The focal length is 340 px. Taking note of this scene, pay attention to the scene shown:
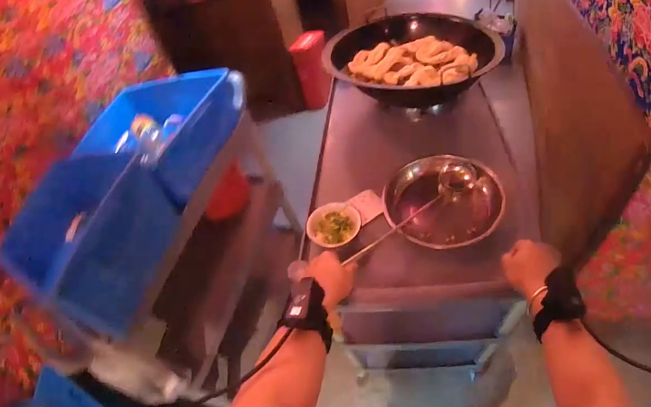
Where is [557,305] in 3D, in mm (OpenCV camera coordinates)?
(281, 126, 333)

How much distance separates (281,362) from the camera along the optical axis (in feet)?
1.051

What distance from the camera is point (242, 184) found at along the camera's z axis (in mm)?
1199

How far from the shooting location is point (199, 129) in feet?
2.757

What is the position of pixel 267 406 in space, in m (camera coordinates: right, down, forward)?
(-0.057, 0.186, 0.271)

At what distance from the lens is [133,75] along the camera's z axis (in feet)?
3.883

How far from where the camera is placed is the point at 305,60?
2.156 m

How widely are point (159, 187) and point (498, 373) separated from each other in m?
1.369

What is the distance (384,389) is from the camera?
1.202 metres

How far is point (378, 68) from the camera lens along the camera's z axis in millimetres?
923

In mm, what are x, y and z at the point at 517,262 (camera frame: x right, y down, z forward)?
(277, 86, 435)

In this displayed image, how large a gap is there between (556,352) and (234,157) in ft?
3.572

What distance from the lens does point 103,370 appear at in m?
0.612

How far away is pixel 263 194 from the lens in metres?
1.300
